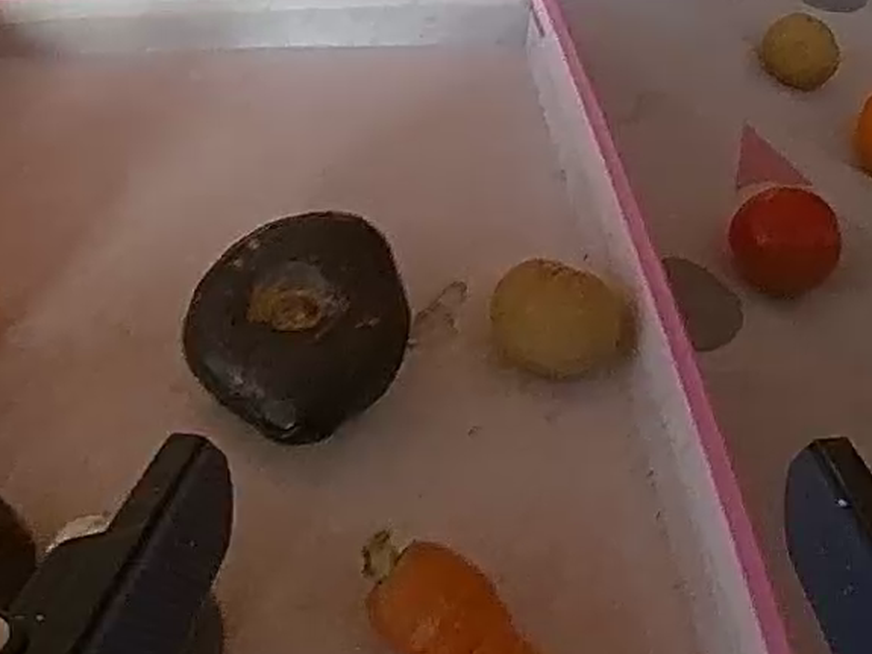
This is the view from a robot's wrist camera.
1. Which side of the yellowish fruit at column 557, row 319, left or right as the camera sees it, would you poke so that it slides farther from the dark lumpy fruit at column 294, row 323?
left
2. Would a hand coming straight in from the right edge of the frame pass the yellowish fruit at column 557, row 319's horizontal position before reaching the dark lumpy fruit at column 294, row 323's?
yes
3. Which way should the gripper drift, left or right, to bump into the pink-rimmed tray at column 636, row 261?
right
